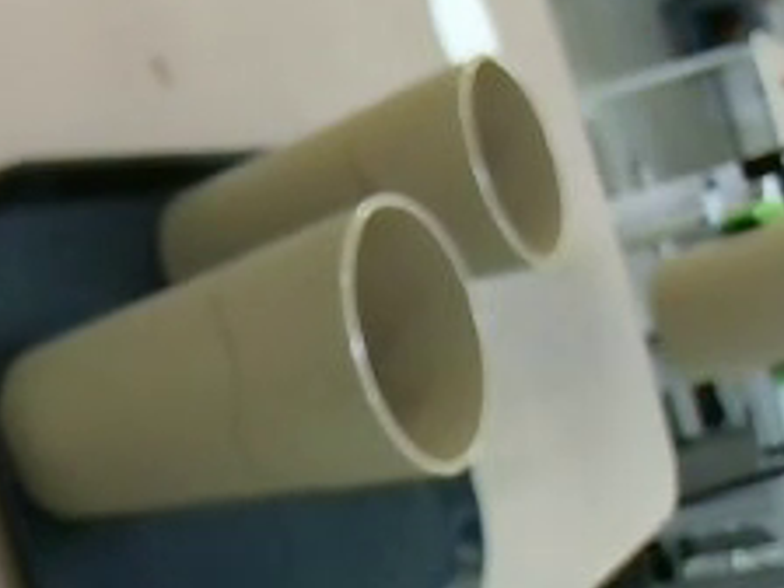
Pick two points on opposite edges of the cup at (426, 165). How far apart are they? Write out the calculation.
Real span ≈ 13.3 cm
Edges: (234, 170), (556, 163)
Span in pixels = √((556 - 234)² + (170 - 163)²) = 322 px
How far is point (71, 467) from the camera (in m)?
0.430
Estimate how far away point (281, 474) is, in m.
0.388
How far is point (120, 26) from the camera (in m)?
0.547
